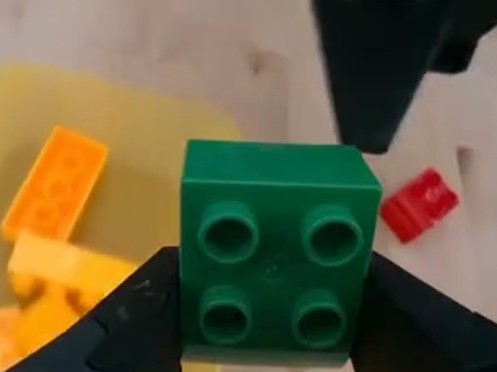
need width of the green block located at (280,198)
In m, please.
Around 0.031 m.
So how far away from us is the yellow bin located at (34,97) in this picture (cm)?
Around 26.3 cm.
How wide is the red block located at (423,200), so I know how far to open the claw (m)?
Around 0.030 m.
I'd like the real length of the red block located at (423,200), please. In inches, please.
Around 1.9 in.
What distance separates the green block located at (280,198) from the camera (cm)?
Around 8.2 cm.
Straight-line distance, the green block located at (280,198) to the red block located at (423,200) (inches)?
Around 11.4 in.
